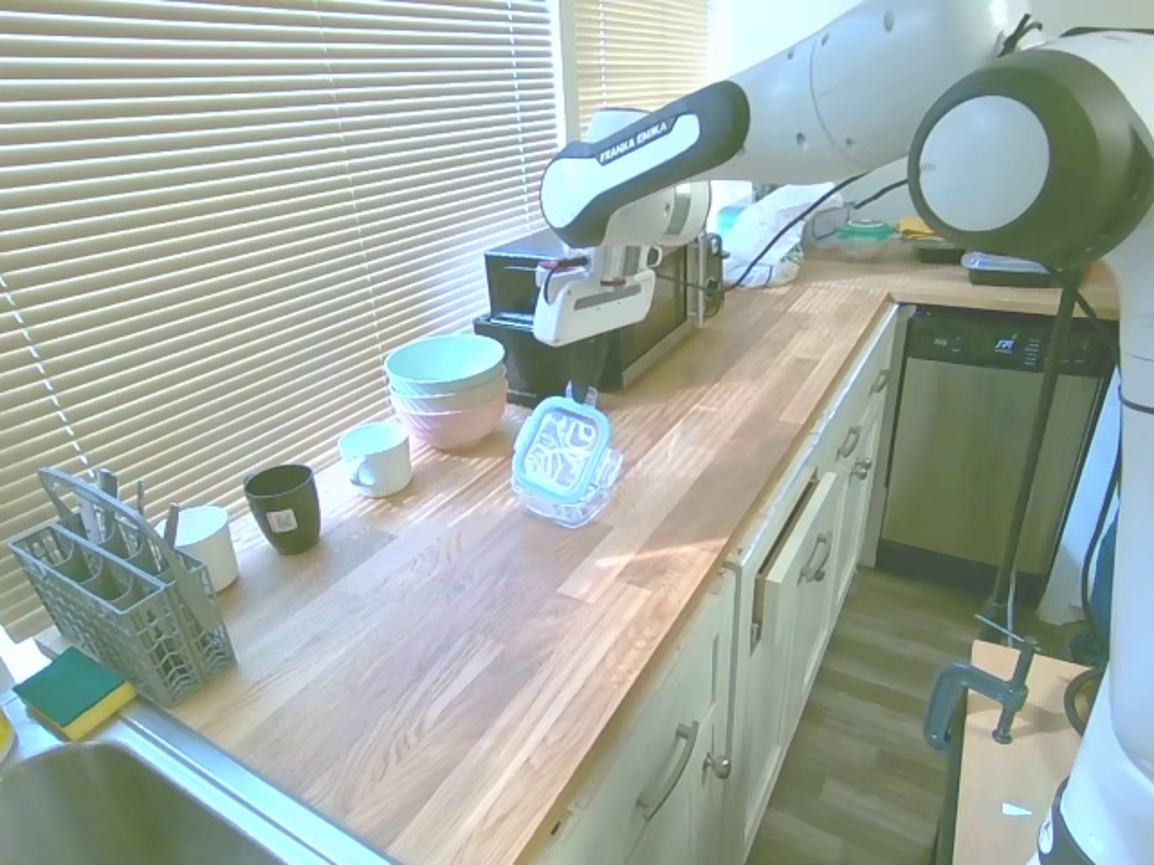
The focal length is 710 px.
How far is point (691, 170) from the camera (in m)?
0.560
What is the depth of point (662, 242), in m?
0.729
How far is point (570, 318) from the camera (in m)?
0.810
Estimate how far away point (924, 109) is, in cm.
44.8
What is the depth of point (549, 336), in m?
0.802
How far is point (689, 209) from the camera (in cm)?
70.8
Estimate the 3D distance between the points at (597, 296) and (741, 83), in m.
0.343
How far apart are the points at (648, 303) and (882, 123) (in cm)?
47.7
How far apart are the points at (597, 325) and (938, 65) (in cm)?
48.3
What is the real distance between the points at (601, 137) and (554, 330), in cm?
21.0
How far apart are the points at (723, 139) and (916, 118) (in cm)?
13.3
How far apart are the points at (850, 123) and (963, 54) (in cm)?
7.7
